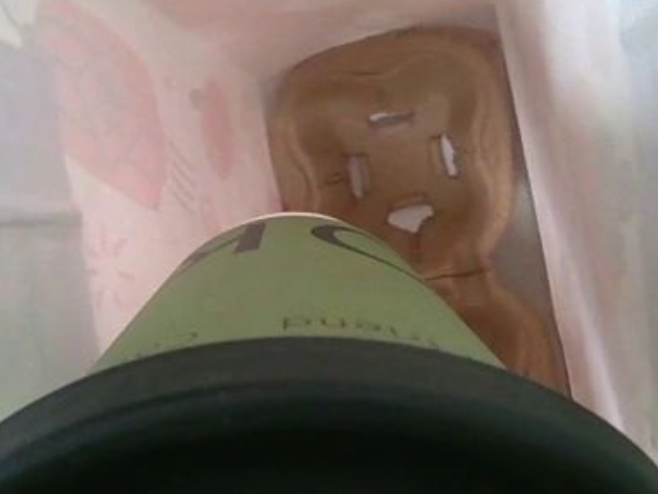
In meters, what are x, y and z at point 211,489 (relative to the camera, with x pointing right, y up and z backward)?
(-0.010, -0.022, -0.058)

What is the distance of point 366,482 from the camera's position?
0.06 metres

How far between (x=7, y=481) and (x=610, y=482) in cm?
5.2

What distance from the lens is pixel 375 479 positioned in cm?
5.9

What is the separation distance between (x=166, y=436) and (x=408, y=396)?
0.02 meters

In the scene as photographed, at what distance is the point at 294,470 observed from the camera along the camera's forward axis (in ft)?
0.19

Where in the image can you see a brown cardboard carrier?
(413, 170)

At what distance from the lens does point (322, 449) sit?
6.0 cm

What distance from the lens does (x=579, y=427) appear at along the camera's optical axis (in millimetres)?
60

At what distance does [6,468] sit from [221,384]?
2.0 cm

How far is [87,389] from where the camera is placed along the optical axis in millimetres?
60

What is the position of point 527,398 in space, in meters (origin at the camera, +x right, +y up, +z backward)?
(0.018, -0.013, -0.060)

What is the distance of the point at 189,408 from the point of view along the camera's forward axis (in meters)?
0.06

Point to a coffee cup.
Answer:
(303,344)

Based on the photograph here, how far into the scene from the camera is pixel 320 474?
0.06 meters
